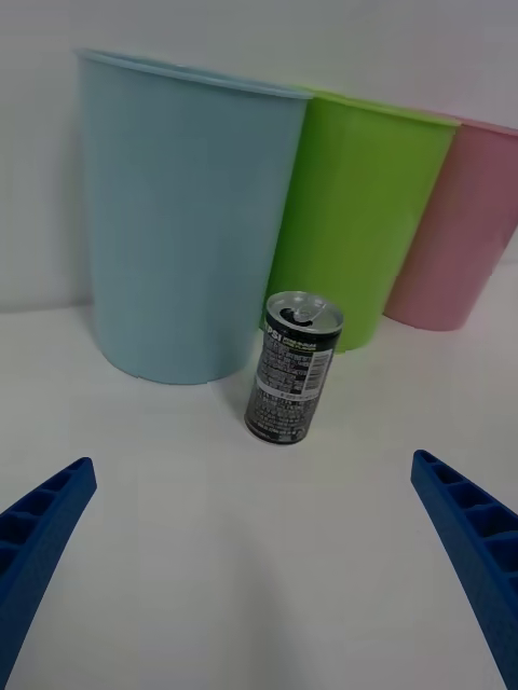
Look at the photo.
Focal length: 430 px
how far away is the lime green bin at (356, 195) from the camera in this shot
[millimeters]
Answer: 345mm
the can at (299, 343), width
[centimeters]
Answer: 4.6cm
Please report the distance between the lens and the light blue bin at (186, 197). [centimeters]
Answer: 26.6cm
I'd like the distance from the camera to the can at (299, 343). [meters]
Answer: 0.266m
